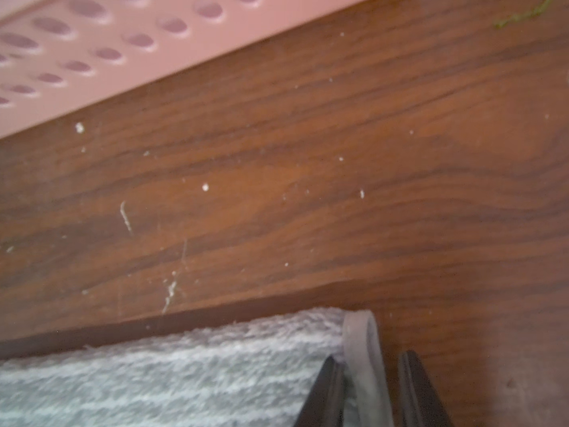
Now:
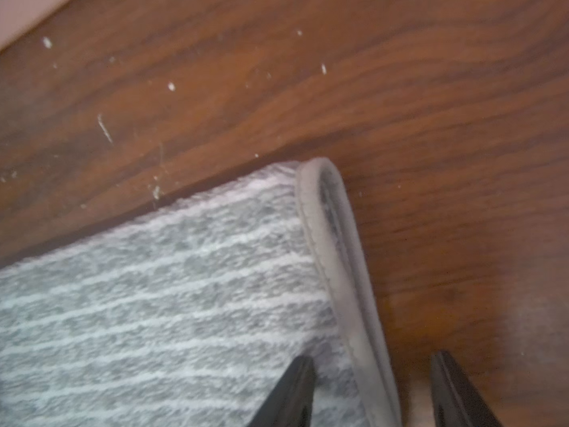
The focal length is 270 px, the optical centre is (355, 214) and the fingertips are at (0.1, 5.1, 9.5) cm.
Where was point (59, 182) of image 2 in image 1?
[62, 264]
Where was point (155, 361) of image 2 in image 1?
out of view
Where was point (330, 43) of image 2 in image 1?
[370, 172]
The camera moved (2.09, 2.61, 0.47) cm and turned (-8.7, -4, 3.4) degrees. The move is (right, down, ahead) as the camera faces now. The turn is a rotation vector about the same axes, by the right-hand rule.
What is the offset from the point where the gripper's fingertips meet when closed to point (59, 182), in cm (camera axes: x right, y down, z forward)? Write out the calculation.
Match in image 1: (62, 264)
Lens distortion: small, but non-square pixels can throw off triangulation
Depth by eye ~ 14.3 cm
Right of the camera ~ -15.8 cm
Down from the camera ~ -1.6 cm
From the fingertips = (right, down, depth) - fingertips = (-15.8, -1.6, 14.3) - (0.1, 5.1, 9.5) = (-15.9, -6.7, 4.8) cm
Between the fingers? no
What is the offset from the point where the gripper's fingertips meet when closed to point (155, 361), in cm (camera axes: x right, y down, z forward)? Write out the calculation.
Match in image 1: out of view, so can't triangulate
Depth by eye ~ 11.7 cm
Right of the camera ~ -8.7 cm
Down from the camera ~ 5.9 cm
From the fingertips = (right, down, depth) - fingertips = (-8.7, 5.9, 11.7) - (0.1, 5.1, 9.5) = (-8.8, 0.8, 2.2) cm
Between the fingers? no
